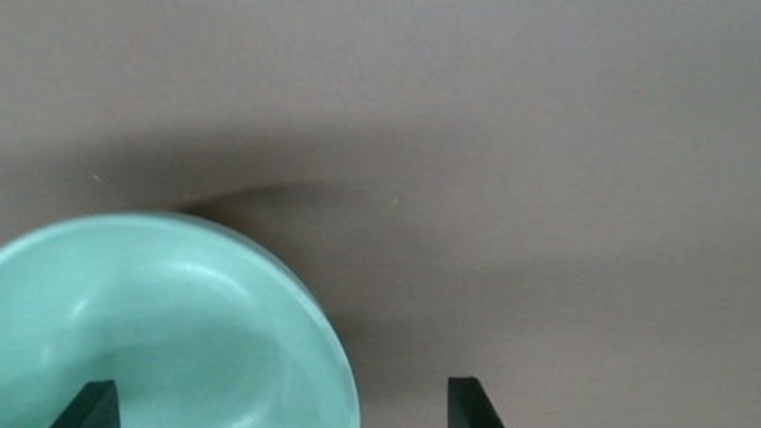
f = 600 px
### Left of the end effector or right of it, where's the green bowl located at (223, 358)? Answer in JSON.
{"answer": "left"}

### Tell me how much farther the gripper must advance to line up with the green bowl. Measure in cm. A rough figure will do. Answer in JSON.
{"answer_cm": 5}

